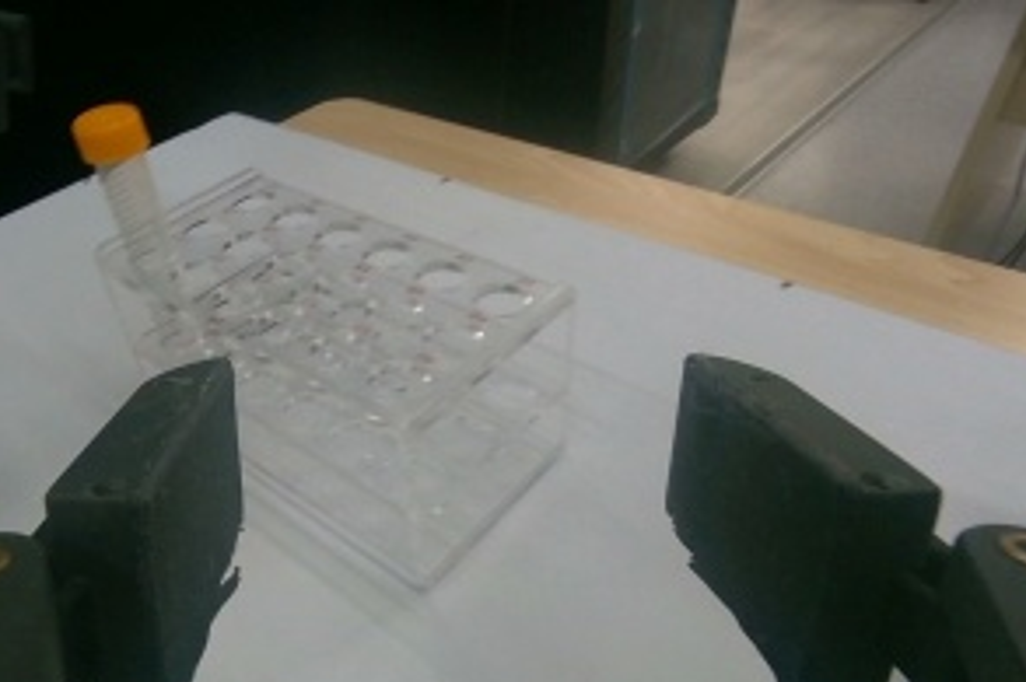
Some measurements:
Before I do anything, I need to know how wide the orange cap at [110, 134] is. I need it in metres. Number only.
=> 0.020
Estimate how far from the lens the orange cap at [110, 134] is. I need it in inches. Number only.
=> 9.2
